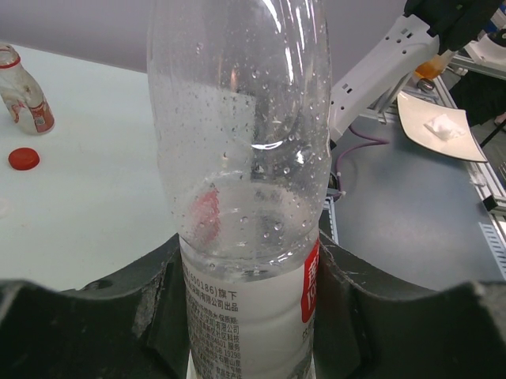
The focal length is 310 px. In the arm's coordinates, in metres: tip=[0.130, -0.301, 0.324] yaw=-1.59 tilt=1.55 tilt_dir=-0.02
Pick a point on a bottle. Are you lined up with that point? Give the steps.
Bottle: at (239, 67)
Spot straight below the gripper: (251, 228)
Gap right in the image ≈ -0.020 m
Gap up in the image ≈ -0.006 m, after correcting for the viewing angle (in raw pixels, the point is above the landing spot)
Image right, in the arm's axes = (cos(yaw), sin(yaw)) = (cos(-1.59), sin(-1.59)) = (-0.019, -1.000)
Image up, in the arm's axes = (-sin(yaw), cos(yaw)) = (1.000, -0.019)
Move = gap right × image right + gap up × image up = -0.020 × (-0.019, -1.000) + (-0.006) × (1.000, -0.019) = (-0.006, 0.020) m
New position = tip + move = (0.130, -0.301) + (-0.006, 0.020) = (0.124, -0.281) m
Length of the move = √((-0.006)² + 0.020²) = 0.021 m
Lined up (within 0.02 m)? 0.021 ≥ 0.02, so no
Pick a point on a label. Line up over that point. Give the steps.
Label: at (251, 328)
Spot straight below the gripper: (251, 228)
Gap right in the image ≈ -0.007 m
Gap up in the image ≈ -0.055 m
Image right, in the arm's axes = (cos(yaw), sin(yaw)) = (cos(-1.59), sin(-1.59)) = (-0.019, -1.000)
Image up, in the arm's axes = (-sin(yaw), cos(yaw)) = (1.000, -0.019)
Move = gap right × image right + gap up × image up = -0.007 × (-0.019, -1.000) + (-0.055) × (1.000, -0.019) = (-0.055, 0.008) m
New position = tip + move = (0.130, -0.301) + (-0.055, 0.008) = (0.075, -0.293) m
Length of the move = √((-0.055)² + 0.008²) = 0.056 m
Lined up already (within 0.02 m)? 0.056 ≥ 0.02, so no
